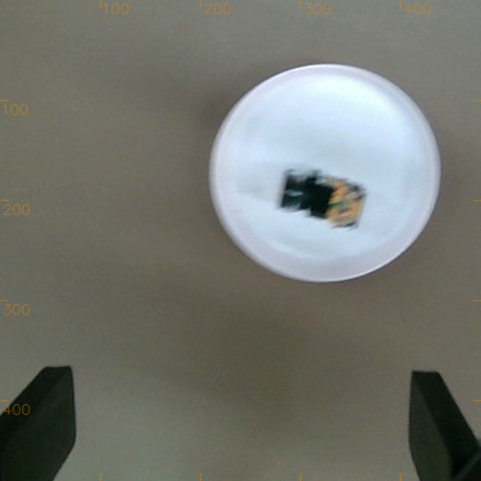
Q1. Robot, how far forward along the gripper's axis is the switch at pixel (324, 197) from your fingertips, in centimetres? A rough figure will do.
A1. 31 centimeters ahead.

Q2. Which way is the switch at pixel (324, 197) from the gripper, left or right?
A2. Looks like right.

